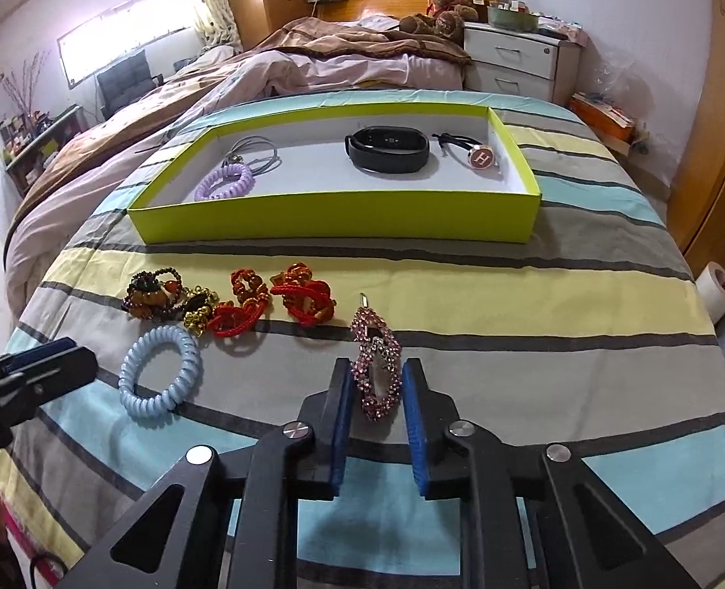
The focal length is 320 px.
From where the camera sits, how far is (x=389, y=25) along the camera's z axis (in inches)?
48.26

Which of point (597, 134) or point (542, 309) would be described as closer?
point (542, 309)

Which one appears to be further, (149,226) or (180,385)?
(149,226)

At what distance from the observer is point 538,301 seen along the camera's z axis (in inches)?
5.62

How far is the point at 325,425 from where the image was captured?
8.1 centimetres

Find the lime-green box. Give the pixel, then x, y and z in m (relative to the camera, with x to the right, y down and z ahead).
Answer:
(336,216), at (-0.014, -0.043, 0.169)

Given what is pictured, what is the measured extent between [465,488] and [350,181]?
205mm

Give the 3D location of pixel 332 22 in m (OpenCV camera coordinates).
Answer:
(-0.216, -1.724, 1.468)

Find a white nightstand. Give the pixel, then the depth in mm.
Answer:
[522,62], 820 mm

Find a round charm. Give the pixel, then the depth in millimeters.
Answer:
(480, 157), 207 millimeters

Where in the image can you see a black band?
(388,148)

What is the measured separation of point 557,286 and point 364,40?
1.393m

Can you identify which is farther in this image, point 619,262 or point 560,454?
point 619,262

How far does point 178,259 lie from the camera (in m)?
0.193

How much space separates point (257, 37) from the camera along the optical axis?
1798 millimetres

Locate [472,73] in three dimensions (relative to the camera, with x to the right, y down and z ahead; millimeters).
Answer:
(439, -899, 1007)

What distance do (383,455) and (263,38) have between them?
2.701 metres

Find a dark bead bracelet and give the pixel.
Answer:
[150, 294]

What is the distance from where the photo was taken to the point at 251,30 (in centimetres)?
176.7

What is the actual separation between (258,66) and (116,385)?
2.662 ft

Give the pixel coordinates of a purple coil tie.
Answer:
(224,185)

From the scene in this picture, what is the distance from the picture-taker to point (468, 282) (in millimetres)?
155

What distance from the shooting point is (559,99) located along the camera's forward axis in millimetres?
896
